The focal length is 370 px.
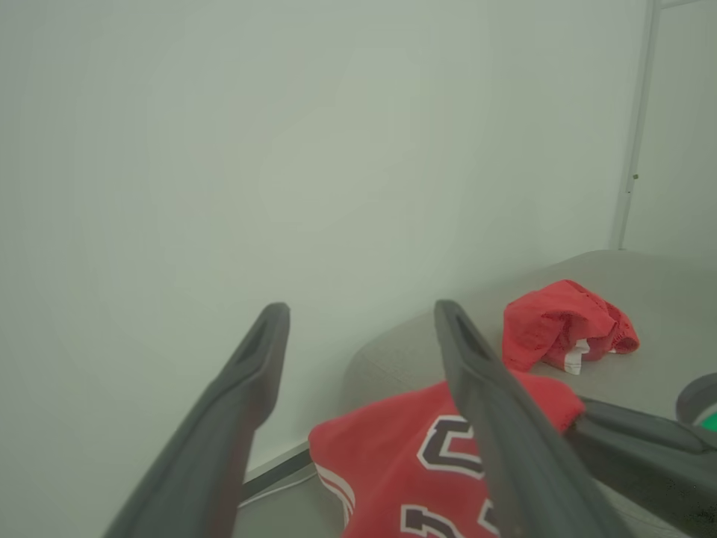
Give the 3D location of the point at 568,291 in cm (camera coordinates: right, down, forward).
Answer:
(30.1, 3.1, 50.3)

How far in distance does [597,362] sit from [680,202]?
117.2cm

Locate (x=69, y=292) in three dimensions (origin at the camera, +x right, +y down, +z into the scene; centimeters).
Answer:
(-39.2, 3.2, 49.4)

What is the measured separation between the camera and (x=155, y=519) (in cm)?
5.1

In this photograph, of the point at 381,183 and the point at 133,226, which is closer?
the point at 133,226

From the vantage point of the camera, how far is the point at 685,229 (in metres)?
1.248

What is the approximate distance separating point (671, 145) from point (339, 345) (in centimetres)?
139.9

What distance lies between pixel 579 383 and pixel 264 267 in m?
0.527

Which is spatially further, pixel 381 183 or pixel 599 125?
pixel 599 125

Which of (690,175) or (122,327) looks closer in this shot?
(122,327)

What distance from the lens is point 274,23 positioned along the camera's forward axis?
57.3cm

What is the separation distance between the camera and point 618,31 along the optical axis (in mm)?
1229

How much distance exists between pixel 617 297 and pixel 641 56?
1267mm

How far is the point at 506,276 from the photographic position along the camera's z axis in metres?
1.162

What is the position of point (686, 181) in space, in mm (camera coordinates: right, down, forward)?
(1171, -314, 1229)

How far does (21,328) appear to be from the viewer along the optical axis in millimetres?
469

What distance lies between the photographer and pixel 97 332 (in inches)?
20.65

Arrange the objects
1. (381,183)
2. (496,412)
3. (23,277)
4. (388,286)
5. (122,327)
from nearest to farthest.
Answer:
(496,412), (23,277), (122,327), (381,183), (388,286)

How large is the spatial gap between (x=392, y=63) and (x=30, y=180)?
0.611m

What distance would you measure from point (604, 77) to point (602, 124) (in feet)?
0.511

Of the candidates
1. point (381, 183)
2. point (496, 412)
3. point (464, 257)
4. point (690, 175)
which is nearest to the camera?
point (496, 412)

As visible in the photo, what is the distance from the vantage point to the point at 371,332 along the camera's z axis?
0.861m

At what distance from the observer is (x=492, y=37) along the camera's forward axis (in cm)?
84.7
